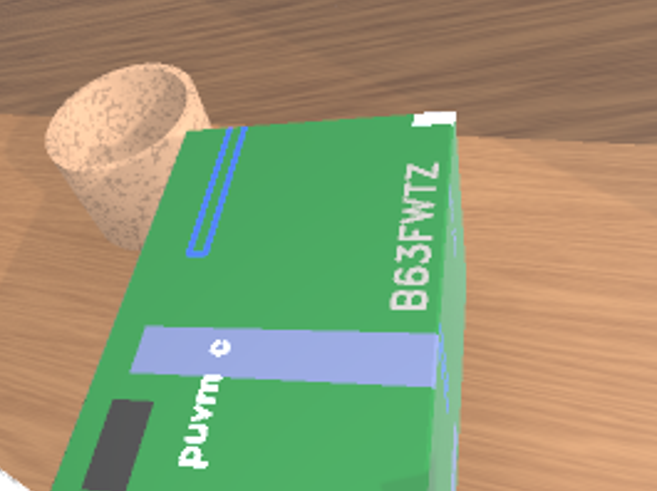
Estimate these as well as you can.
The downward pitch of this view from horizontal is 48°.
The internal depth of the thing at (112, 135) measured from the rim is 2 inches.
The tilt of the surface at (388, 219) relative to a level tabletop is 0°.
